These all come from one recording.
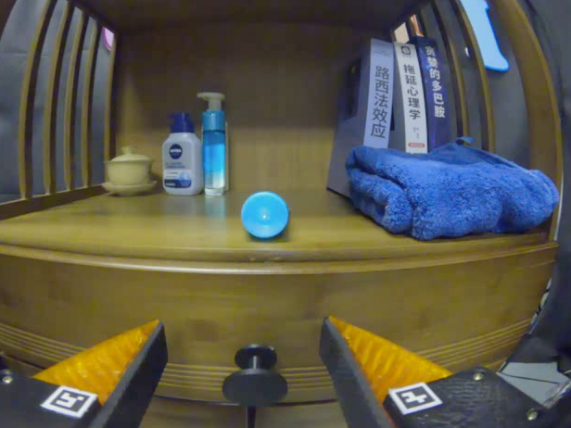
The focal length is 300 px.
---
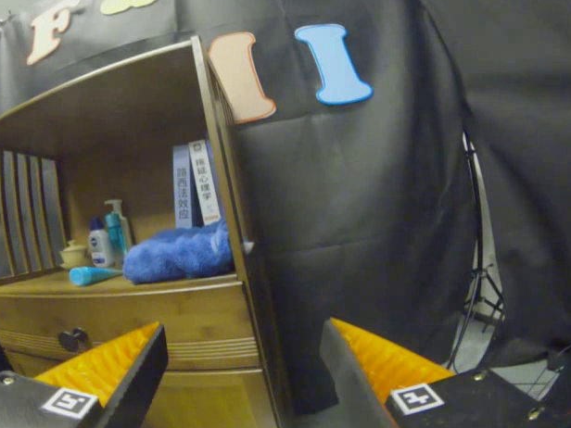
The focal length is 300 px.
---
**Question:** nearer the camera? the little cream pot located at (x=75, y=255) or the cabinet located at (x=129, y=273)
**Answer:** That would be the cabinet.

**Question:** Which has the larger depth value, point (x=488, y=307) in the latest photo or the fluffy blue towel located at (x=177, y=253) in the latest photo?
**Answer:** Point (x=488, y=307) in the latest photo, I'd say.

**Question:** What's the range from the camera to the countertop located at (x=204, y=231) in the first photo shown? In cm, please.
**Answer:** 22.3 centimeters, roughly.

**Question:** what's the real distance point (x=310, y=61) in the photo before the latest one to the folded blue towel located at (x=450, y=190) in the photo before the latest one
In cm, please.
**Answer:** Roughly 43.1 centimeters in a straight line.

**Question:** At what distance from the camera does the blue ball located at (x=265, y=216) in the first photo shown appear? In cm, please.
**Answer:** Looks like 19.7 centimeters.

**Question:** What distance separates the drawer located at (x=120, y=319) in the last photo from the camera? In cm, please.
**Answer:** I'd say 34.8 centimeters.

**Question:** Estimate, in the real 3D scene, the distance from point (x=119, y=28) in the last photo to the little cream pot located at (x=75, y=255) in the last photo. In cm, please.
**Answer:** About 84.2 centimeters.

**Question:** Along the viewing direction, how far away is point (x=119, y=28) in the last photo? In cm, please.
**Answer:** That's 70.9 centimeters.

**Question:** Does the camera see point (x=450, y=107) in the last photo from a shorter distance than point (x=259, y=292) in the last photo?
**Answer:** No

